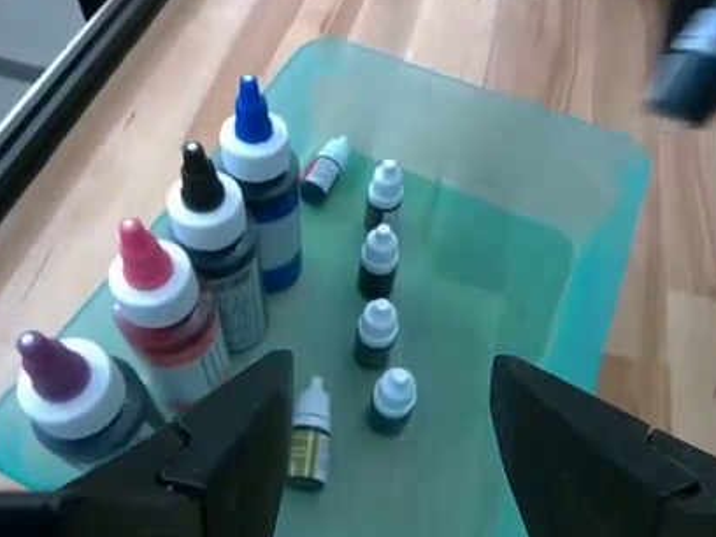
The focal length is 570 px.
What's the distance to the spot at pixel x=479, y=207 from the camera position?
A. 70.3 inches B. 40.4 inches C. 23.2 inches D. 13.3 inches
D. 13.3 inches
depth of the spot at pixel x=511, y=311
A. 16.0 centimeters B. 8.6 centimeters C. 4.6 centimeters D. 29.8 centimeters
D. 29.8 centimeters
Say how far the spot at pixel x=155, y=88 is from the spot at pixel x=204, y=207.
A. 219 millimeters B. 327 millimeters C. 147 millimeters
A. 219 millimeters
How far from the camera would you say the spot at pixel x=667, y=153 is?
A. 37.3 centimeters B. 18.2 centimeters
A. 37.3 centimeters
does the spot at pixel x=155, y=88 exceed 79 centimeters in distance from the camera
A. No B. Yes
A. No
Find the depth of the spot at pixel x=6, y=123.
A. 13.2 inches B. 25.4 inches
A. 13.2 inches
